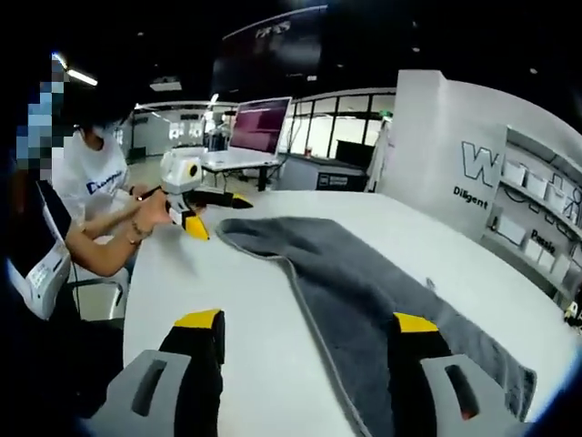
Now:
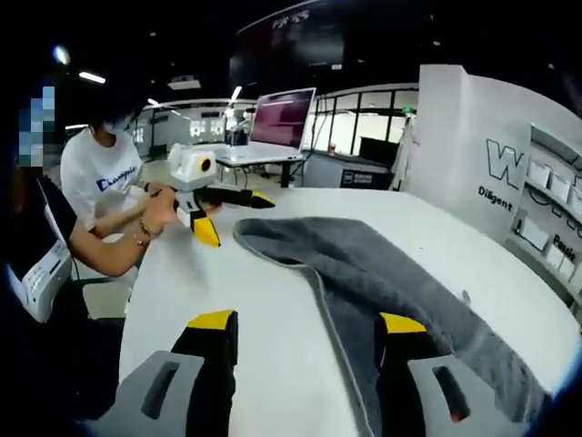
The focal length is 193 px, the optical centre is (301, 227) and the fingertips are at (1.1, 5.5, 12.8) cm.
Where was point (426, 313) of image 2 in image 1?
[393, 299]
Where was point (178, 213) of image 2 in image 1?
[170, 213]
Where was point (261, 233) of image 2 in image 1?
[242, 231]
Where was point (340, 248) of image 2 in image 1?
[312, 243]
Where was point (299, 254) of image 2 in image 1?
[276, 248]
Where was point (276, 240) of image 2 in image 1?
[257, 237]
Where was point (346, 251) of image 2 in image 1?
[318, 246]
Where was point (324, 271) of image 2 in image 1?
[297, 261]
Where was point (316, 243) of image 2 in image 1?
[291, 239]
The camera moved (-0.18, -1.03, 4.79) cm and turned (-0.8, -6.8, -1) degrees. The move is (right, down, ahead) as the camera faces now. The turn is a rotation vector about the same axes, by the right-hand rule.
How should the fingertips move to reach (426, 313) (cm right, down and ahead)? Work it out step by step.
In image 1: (393, 299)
Lens distortion: too large to triangulate
Depth ≈ 21.9 cm
Right of the camera ≈ 18.6 cm
Down from the camera ≈ 12.8 cm
From the fingertips = (right, down, depth) - fingertips = (18.6, 12.8, 21.9) - (1.1, 5.5, 12.8) = (17.5, 7.3, 9.1) cm
Between the fingers? no
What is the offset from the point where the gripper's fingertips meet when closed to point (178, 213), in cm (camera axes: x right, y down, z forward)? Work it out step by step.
In image 1: (170, 213)
Lens distortion: too large to triangulate
Depth ≈ 25.3 cm
Right of the camera ≈ -18.8 cm
Down from the camera ≈ -2.1 cm
From the fingertips = (right, down, depth) - fingertips = (-18.8, -2.1, 25.3) - (1.1, 5.5, 12.8) = (-19.9, -7.6, 12.5) cm
Between the fingers? no
